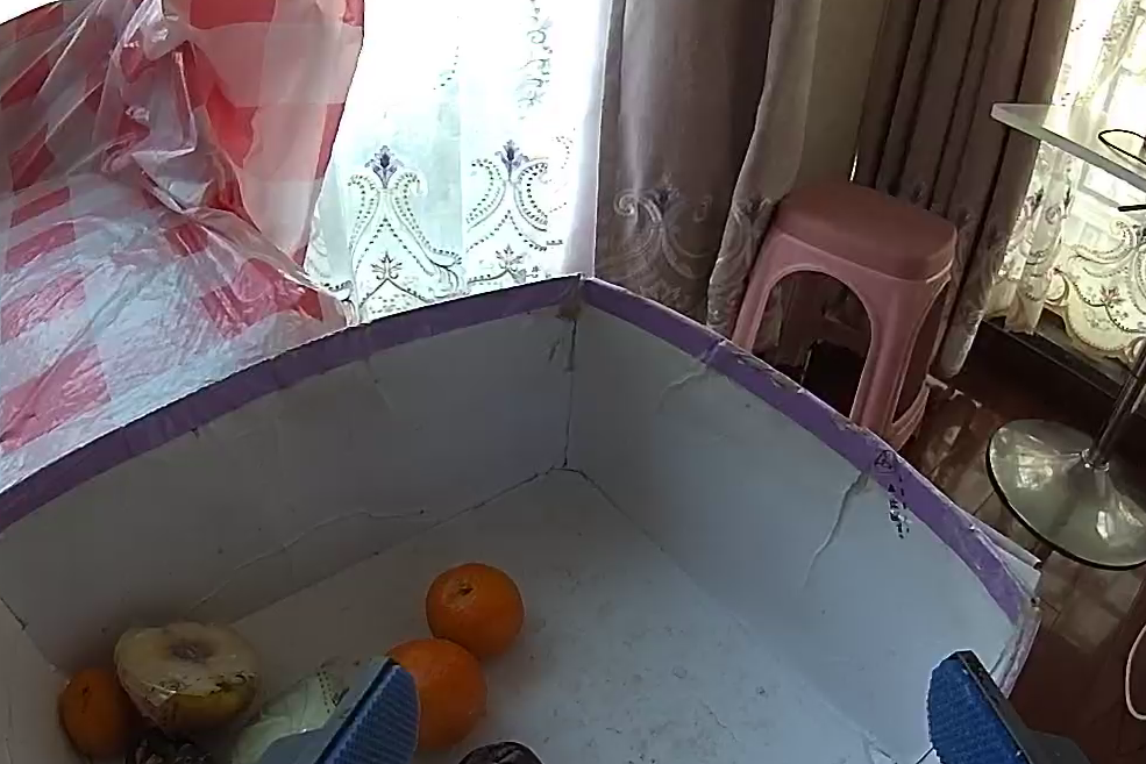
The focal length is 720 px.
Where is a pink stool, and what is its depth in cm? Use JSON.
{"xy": [881, 248], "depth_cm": 97.6}
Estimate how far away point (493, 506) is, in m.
0.351
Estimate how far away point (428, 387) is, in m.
0.293
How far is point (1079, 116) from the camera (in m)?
1.013
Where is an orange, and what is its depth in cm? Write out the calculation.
Pixel: (474, 605)
Edges: (430, 584), (520, 628)
Apparent size = √((520 - 430)² + (628 - 584)²) = 100 px
Physical size ≈ 4.1 cm
Distance = focal length · physical size / apparent size = 720 · 4.1 / 100 = 29.5 cm
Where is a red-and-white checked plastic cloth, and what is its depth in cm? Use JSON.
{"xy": [105, 200], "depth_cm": 35.8}
